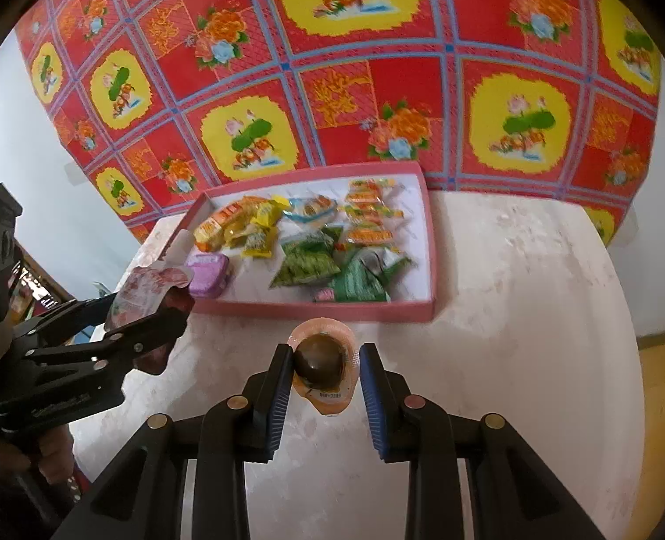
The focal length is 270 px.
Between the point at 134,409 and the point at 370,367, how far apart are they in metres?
0.24

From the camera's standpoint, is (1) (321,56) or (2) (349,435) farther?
(1) (321,56)

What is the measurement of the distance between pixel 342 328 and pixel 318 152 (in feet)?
0.71

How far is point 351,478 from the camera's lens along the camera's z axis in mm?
129

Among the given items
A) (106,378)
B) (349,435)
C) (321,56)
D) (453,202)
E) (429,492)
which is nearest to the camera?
(429,492)

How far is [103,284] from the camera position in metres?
0.77

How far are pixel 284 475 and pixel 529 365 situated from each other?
18.3 cm

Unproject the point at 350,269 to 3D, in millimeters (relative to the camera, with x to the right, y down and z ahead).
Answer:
(12, 0, 183)

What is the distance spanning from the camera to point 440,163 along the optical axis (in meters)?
0.26

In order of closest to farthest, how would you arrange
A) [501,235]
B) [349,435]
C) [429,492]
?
1. [429,492]
2. [349,435]
3. [501,235]

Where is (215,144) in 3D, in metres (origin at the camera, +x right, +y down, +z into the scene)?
(-0.140, -0.153, 0.279)

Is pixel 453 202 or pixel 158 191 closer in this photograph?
pixel 453 202

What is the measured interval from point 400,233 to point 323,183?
0.378ft

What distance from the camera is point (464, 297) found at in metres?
0.19

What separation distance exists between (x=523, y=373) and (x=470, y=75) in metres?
0.24

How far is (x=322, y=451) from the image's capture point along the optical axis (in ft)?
0.47

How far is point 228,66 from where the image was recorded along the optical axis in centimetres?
19.7

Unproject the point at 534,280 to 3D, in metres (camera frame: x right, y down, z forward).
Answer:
(0.168, 0.007, 0.178)

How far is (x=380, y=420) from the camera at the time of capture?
0.232ft

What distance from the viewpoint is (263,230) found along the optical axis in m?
0.26

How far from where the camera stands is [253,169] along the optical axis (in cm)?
30.5

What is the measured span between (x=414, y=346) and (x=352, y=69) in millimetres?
238
